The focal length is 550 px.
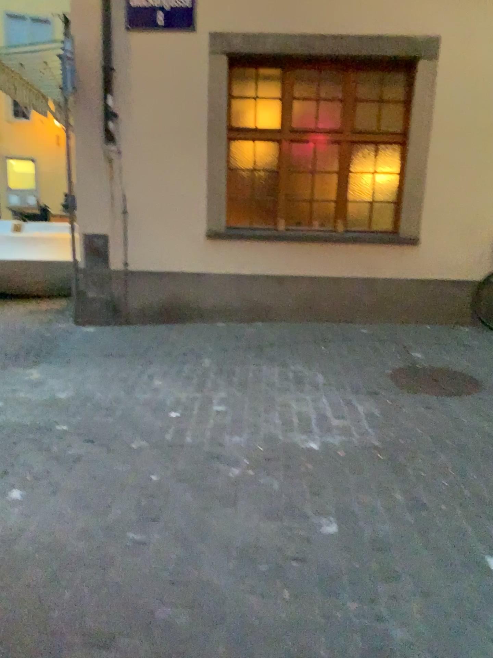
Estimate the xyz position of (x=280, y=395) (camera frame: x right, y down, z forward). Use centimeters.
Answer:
(26, 57, 419)

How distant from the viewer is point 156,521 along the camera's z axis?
7.89 ft

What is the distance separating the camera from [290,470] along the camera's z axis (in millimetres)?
2914

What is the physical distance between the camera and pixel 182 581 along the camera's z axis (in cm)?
202

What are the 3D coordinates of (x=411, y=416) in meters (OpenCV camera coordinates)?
(1.14, 0.65, 3.76)

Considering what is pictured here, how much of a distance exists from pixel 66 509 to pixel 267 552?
97 cm

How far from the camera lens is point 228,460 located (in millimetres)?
3029

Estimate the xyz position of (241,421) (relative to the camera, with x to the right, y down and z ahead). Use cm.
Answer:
(-3, 66, 364)

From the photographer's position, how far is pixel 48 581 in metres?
2.01

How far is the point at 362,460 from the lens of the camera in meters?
3.06

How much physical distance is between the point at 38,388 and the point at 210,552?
265cm

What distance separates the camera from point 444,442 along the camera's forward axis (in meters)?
3.32

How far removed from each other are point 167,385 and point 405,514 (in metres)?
2.42

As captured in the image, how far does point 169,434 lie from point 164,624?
5.36 feet

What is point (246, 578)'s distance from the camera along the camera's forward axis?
2.04 meters

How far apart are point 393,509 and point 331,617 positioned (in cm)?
81

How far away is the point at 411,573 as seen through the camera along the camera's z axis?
6.79 feet
